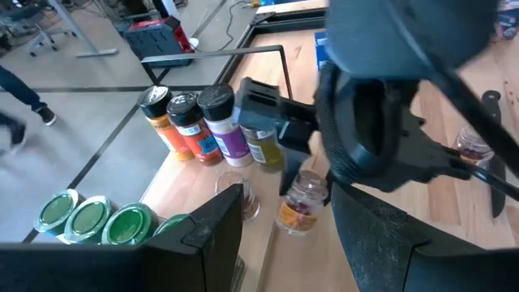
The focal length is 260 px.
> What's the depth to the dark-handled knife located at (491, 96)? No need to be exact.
Roughly 15 inches
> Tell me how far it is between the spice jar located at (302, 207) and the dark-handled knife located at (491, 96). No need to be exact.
Roughly 14 inches
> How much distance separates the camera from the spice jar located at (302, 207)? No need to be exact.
Roughly 10 inches
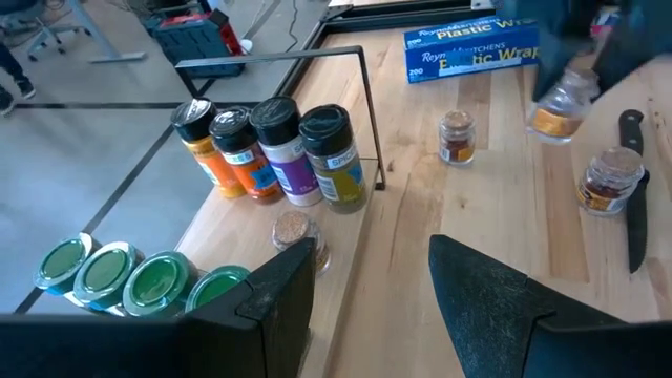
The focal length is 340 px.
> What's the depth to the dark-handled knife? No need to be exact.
Roughly 15 inches
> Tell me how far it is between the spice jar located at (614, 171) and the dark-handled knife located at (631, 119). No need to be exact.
Roughly 6 inches
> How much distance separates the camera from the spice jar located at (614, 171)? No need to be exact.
Roughly 12 inches
